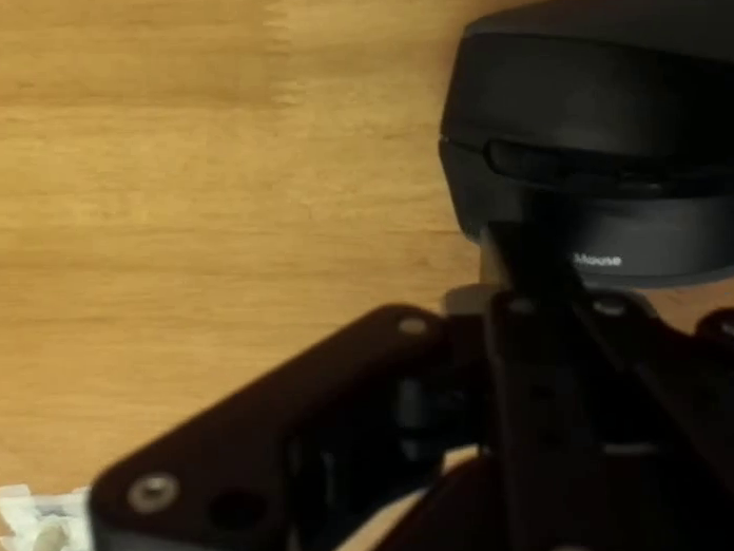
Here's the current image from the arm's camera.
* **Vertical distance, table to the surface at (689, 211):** 36 millimetres.
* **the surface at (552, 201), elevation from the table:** 32 millimetres.
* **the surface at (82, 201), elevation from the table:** 0 millimetres.
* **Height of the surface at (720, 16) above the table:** 23 millimetres.
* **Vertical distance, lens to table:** 179 millimetres.
